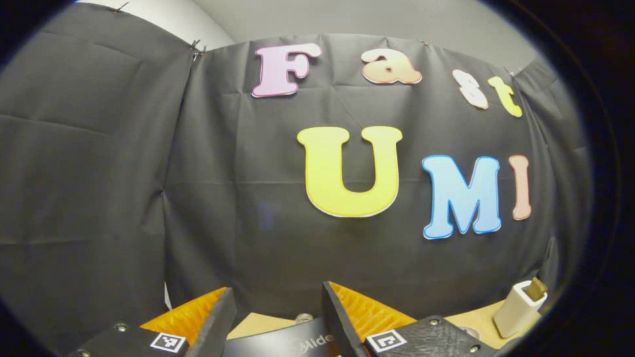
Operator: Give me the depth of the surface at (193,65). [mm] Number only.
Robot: 821
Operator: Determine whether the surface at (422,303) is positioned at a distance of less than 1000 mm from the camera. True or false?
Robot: true
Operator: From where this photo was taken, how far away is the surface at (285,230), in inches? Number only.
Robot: 25.4
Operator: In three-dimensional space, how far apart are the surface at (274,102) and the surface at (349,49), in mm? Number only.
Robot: 468
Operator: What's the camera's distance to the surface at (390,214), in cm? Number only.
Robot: 63.4
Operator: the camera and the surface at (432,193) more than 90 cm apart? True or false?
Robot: false
